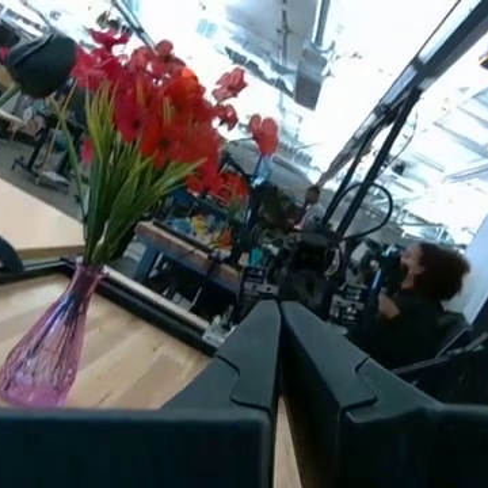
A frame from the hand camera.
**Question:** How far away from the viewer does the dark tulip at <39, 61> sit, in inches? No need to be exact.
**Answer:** 11

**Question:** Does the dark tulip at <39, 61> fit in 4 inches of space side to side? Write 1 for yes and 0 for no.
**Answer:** 1

